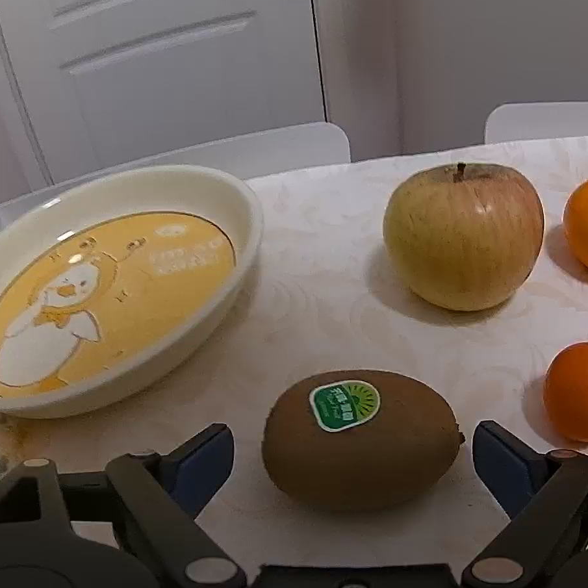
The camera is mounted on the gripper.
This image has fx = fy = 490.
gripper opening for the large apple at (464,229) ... 6.8 cm
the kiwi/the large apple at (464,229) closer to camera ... the kiwi
